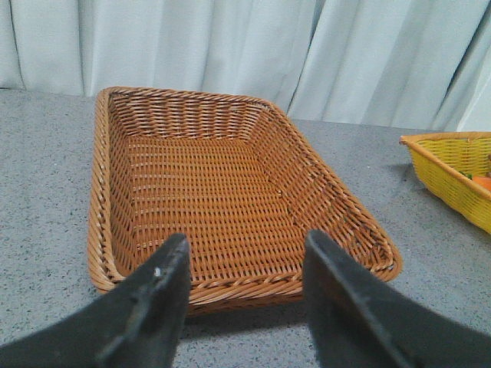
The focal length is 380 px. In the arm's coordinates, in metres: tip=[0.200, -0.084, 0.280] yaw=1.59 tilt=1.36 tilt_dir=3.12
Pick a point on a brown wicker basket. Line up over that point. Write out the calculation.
Brown wicker basket: at (230, 288)
Where the gripper would land: below the picture
Offset right in the picture: about 0.018 m
Offset up in the picture: about 0.084 m
Picture right, in the arm's axes = (cos(yaw), sin(yaw)) = (cos(1.59), sin(1.59)) = (-0.019, 1.000)
Picture up, in the arm's axes = (-sin(yaw), cos(yaw)) = (-1.000, -0.019)
Move = offset right * picture right + offset up * picture up = 0.018 * (-0.019, 1.000) + 0.084 * (-1.000, -0.019) = (-0.084, 0.016) m
Goal = tip + move = (0.200, -0.084) + (-0.084, 0.016) = (0.116, -0.068) m
Distance to move = sqrt((-0.084)^2 + 0.016^2) = 0.086 m
Lined up before moving (within 0.02 m)? 0.086 >= 0.02, so no
